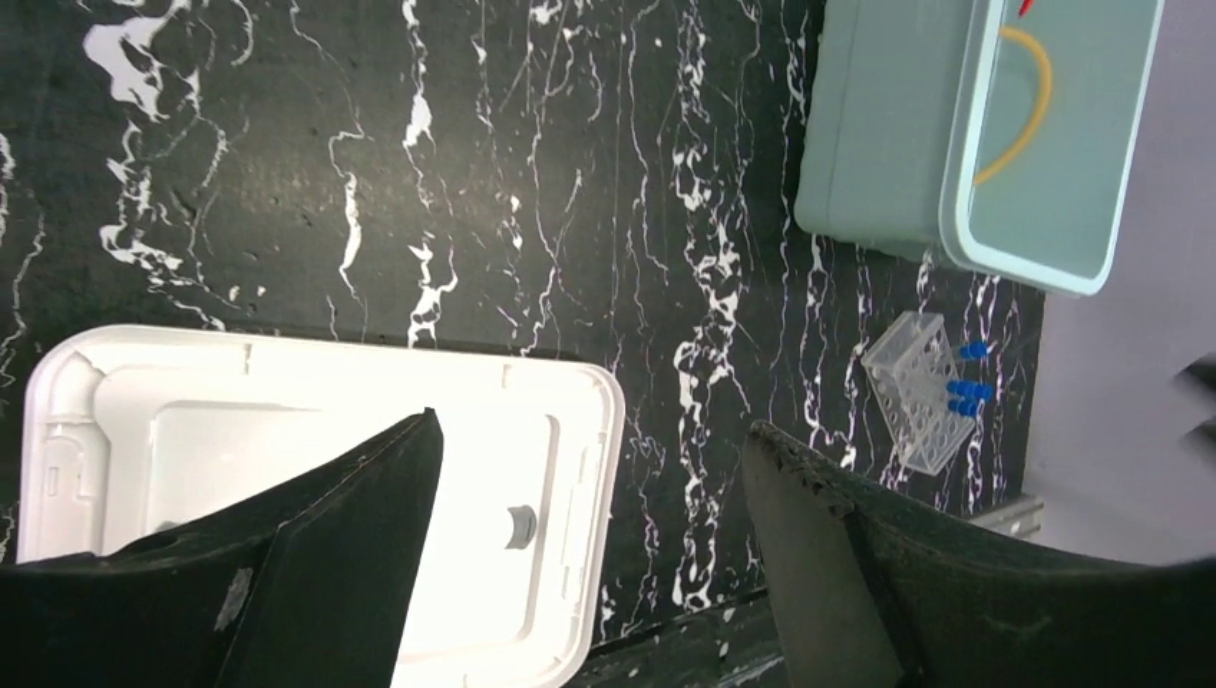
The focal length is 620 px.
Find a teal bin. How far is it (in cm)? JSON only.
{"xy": [951, 78], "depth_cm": 35.5}
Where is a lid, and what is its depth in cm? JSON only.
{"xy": [179, 416], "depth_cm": 28.8}
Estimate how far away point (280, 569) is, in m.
0.075
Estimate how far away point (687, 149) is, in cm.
42.1
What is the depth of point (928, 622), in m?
0.066
